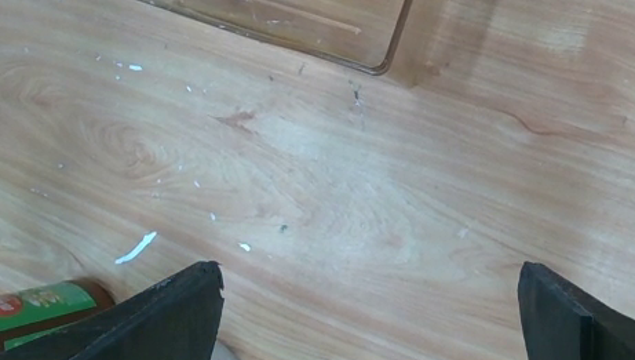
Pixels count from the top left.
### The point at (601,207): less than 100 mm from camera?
No.

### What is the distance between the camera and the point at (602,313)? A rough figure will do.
About 101 mm.

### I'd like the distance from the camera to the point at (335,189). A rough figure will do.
About 320 mm.

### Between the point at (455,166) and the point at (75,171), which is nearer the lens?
The point at (455,166).

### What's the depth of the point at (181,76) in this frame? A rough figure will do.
About 354 mm.

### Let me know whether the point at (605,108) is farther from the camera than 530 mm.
No.

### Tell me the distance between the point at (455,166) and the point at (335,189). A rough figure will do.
About 66 mm.

